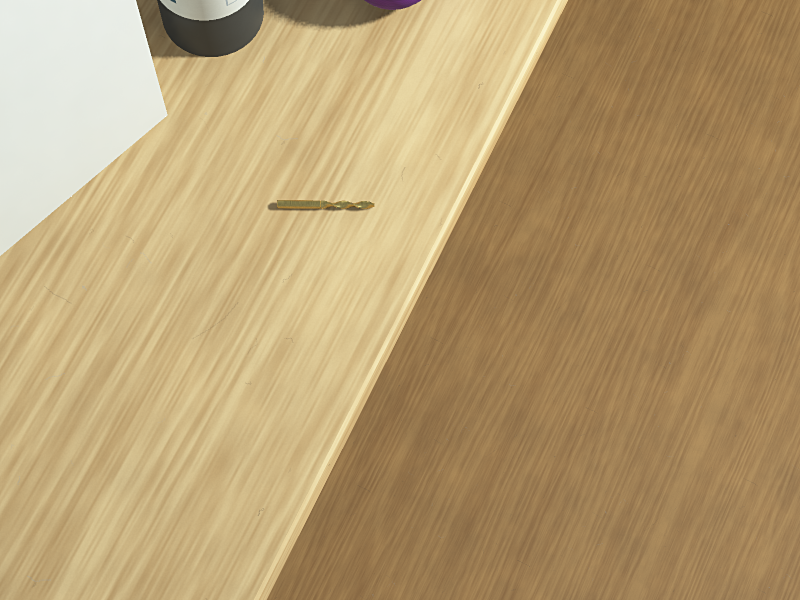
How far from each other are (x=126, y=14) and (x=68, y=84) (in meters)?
0.046

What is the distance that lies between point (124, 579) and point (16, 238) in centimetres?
19.9

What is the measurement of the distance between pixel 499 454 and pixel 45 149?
0.959 metres

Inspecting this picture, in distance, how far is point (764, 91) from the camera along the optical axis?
1809 millimetres

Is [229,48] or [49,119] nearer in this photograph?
[49,119]

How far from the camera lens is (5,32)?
66.1 cm

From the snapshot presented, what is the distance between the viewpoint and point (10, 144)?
28.78 inches

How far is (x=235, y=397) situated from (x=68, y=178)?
15.3 centimetres

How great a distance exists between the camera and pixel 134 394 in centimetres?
77.7

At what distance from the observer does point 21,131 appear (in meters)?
0.730

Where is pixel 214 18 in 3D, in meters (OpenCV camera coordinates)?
(-0.103, -0.156, 0.813)

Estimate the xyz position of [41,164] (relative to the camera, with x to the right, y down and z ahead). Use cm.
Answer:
(-18.8, -7.1, 76.8)

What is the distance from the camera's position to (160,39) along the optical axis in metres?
0.855

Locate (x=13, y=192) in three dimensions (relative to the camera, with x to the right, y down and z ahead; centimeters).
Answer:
(-20.3, -5.6, 76.7)

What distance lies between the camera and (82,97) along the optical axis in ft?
2.467

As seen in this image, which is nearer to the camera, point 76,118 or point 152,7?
point 76,118

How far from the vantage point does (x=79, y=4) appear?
69.0 cm

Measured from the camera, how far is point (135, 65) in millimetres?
770

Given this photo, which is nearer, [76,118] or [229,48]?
[76,118]

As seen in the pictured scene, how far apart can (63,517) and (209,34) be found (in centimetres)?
28.0

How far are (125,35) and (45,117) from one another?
58 mm
